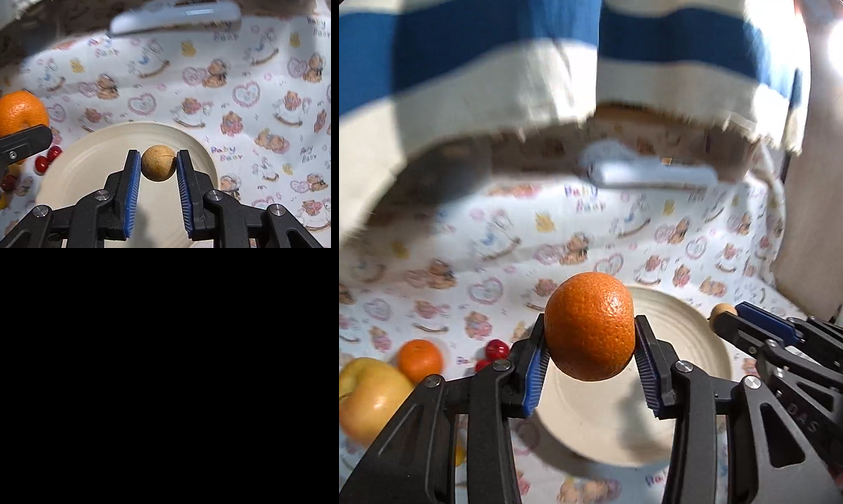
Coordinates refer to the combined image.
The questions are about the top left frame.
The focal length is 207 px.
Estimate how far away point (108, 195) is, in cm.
7.7
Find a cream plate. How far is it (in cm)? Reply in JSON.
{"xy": [78, 172], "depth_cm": 22.8}
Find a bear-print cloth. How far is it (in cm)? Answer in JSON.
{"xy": [275, 111], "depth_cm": 22.4}
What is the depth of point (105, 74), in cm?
23.3
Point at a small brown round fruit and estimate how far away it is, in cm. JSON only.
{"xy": [158, 163], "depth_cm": 11.8}
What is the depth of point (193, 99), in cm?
24.6
